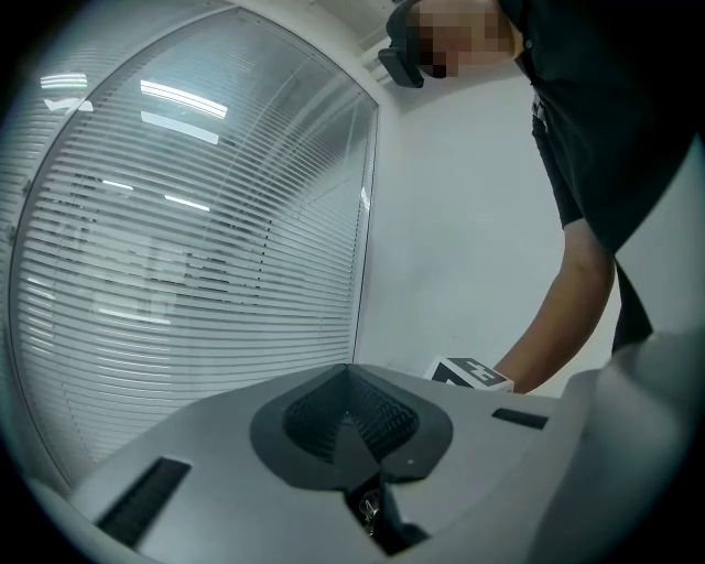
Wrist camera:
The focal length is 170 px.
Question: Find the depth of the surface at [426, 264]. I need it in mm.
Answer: About 614 millimeters from the camera.

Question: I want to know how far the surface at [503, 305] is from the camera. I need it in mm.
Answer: It's about 456 millimeters away.

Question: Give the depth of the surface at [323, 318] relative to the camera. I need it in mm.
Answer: Estimated at 566 millimeters.

